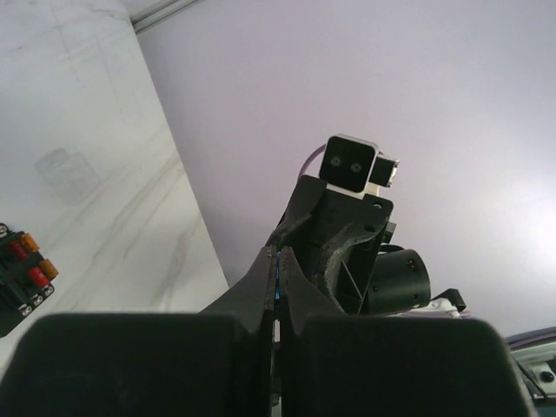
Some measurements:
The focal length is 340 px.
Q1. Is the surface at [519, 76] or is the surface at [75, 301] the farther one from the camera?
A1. the surface at [519, 76]

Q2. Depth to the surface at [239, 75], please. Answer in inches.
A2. approximately 30.5in

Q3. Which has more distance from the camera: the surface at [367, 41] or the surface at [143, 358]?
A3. the surface at [367, 41]

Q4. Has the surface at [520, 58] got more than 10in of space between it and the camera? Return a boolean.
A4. true

